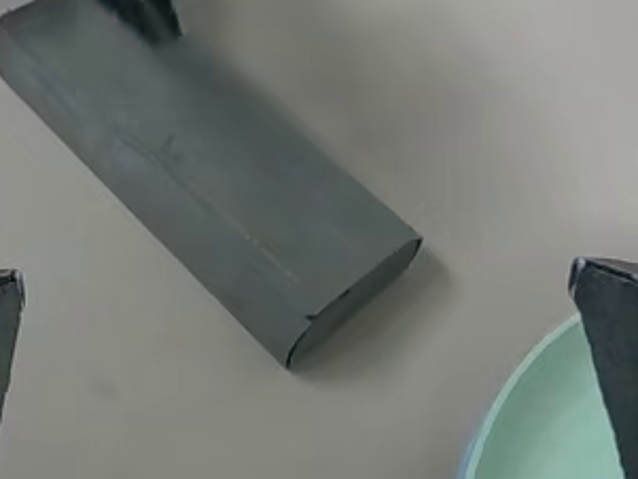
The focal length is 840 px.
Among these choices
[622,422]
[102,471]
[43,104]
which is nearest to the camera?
[622,422]

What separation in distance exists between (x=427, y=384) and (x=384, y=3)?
15.5 centimetres

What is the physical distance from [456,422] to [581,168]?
107 millimetres

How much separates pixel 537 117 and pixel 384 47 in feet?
0.196

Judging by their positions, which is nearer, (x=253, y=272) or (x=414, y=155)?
(x=253, y=272)

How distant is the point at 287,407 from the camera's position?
0.769ft

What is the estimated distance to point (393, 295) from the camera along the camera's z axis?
0.850 ft

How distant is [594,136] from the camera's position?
30.6cm

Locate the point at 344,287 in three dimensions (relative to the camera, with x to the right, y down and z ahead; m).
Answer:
(0.006, 0.012, 0.222)

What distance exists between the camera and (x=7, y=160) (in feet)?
0.855

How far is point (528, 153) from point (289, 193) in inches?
3.95

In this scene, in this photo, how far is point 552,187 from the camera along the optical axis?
290mm

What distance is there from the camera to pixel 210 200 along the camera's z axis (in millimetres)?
232

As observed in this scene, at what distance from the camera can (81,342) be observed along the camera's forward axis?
0.233 metres

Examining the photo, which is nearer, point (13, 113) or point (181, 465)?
point (181, 465)

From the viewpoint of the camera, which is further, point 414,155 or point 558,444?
point 414,155

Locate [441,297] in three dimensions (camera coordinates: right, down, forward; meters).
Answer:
(0.036, 0.018, 0.261)

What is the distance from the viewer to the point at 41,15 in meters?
0.258

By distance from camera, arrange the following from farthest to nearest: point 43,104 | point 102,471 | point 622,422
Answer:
point 43,104
point 102,471
point 622,422

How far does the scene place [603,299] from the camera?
0.105 meters

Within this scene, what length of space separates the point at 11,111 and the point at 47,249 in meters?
0.057

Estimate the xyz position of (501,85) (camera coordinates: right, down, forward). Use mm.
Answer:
(65, -56, 312)

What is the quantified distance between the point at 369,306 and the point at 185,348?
57 mm
